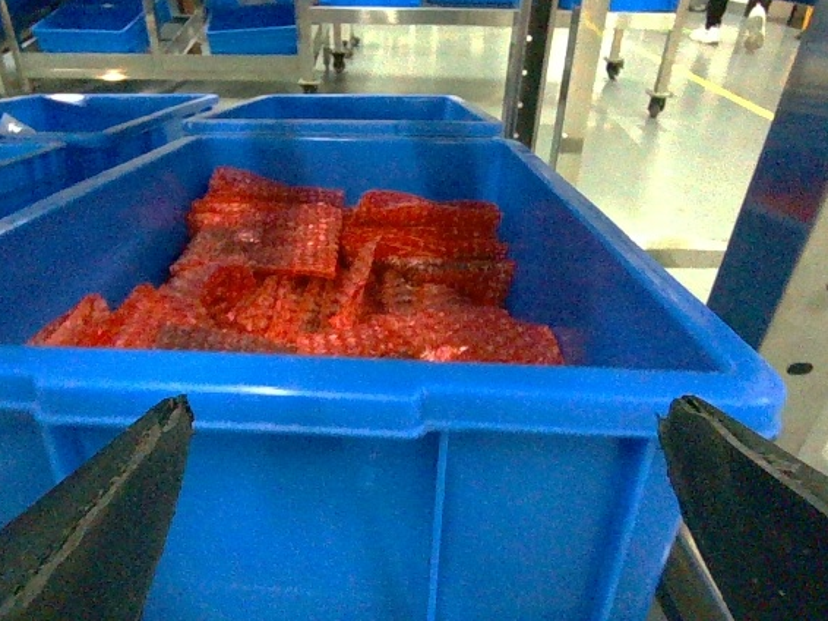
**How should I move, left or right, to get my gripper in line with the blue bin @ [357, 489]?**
Relative to the gripper, the blue bin @ [357, 489] is on the left.

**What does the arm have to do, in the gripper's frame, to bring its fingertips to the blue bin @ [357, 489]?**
In the end effector's frame, the offset from the fingertips to the blue bin @ [357, 489] is 1.4 centimeters to the left, 9.2 centimeters down and 6.1 centimeters forward.

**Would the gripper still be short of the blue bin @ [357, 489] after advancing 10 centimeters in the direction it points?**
No.

